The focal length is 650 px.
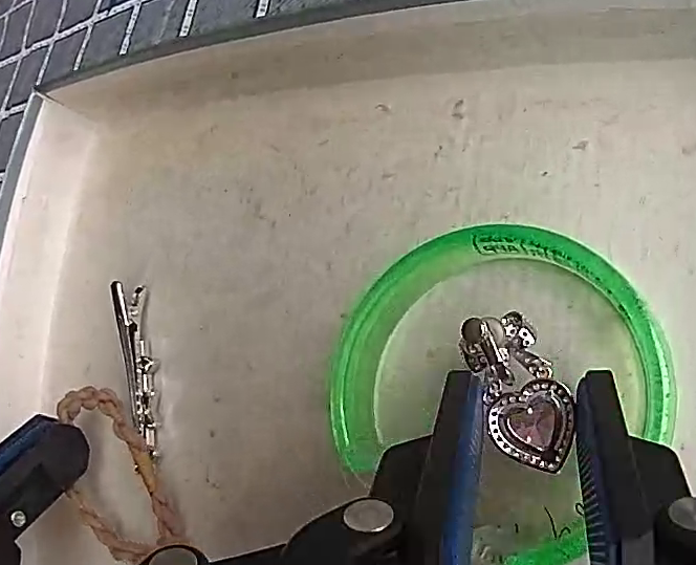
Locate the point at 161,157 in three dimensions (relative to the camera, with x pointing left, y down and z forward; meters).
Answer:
(0.069, -0.043, 0.225)

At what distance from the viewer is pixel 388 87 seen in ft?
0.57

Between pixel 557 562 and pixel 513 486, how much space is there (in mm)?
20

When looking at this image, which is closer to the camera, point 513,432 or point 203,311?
point 513,432

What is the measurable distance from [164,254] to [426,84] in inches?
4.09

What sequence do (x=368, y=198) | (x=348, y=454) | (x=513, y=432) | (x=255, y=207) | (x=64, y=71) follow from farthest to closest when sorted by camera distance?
(x=64, y=71)
(x=255, y=207)
(x=368, y=198)
(x=348, y=454)
(x=513, y=432)

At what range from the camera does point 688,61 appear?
130 millimetres

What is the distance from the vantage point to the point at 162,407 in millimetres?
199

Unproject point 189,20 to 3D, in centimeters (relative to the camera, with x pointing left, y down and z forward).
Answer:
(6.9, -10.2, 24.2)

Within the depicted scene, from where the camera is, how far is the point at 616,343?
125mm

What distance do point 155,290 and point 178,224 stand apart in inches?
0.91

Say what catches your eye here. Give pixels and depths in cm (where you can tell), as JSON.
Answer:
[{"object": "tan braided bracelet", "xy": [108, 408]}, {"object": "silver star hair clip", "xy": [131, 334], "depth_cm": 20.0}, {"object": "clear green bangle", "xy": [378, 330]}, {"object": "shallow white tray", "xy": [333, 167], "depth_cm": 17.9}, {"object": "silver heart pendant", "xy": [535, 424], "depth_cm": 12.2}]

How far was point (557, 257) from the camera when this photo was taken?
13.0 cm

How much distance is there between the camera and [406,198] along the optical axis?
0.16 meters

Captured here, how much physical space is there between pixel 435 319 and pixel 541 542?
56mm

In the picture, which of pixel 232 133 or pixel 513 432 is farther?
pixel 232 133

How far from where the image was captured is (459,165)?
0.16 metres

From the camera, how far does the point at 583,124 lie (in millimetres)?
142
